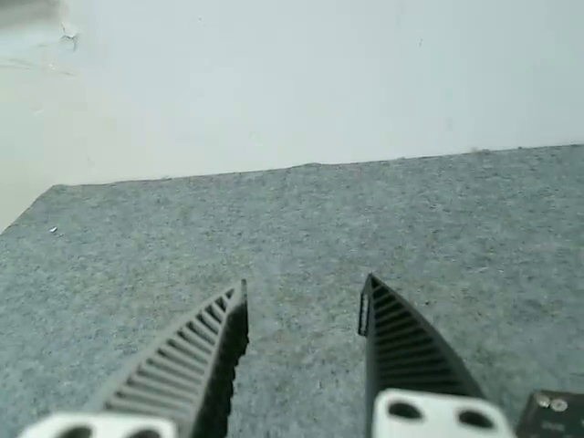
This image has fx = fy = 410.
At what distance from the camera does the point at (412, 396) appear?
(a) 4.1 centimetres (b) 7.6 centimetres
b
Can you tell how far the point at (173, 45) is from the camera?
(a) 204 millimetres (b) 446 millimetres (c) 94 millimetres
b
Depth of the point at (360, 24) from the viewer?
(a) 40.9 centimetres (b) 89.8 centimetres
a
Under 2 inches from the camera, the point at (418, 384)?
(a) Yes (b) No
b
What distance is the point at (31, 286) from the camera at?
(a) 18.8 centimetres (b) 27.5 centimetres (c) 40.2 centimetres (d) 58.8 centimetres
c
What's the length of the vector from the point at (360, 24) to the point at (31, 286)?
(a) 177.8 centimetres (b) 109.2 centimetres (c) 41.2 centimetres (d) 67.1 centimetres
c
